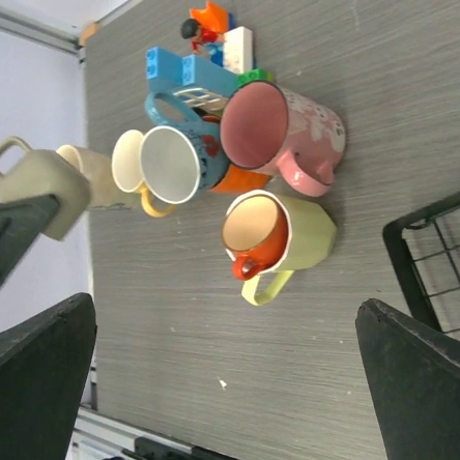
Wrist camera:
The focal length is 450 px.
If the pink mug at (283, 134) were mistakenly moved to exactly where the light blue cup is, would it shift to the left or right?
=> left
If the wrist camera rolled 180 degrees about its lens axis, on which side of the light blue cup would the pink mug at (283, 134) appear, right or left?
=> left
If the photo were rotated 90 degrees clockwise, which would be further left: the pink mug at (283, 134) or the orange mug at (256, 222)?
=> the orange mug
